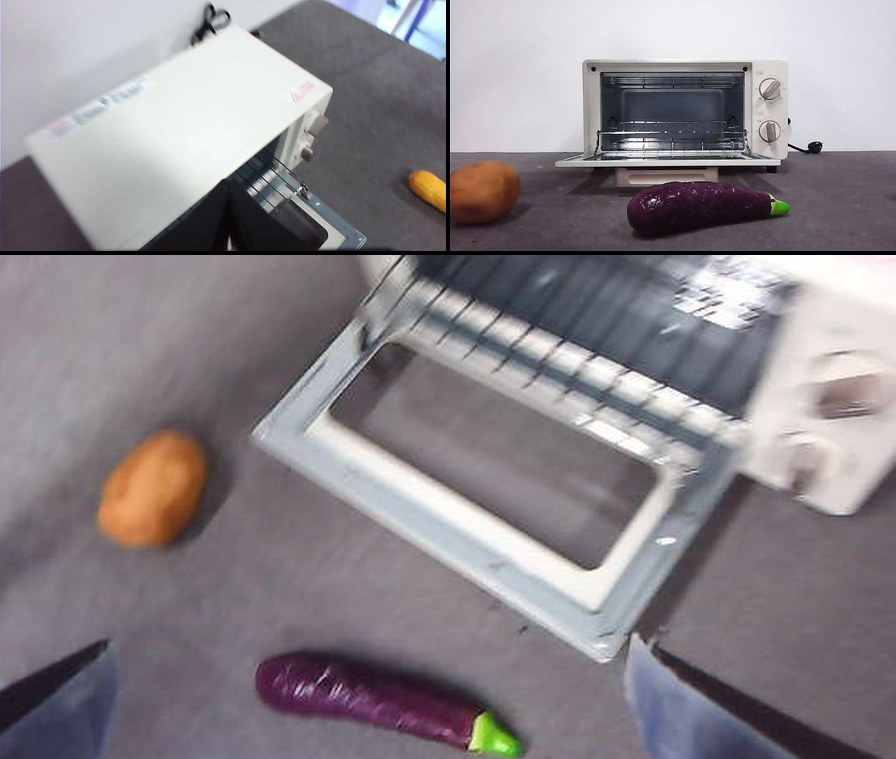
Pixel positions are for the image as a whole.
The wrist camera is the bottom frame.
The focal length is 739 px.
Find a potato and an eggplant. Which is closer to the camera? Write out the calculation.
Potato: at (153, 487), depth ≈ 53.6 cm
Eggplant: at (379, 700), depth ≈ 44.7 cm
Compare the depths: 44.7 < 53.6
Closer: eggplant
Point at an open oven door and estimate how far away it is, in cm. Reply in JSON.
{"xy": [422, 509], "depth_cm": 48.8}
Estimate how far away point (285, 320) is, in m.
0.633
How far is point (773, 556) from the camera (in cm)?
47.5
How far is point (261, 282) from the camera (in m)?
0.654
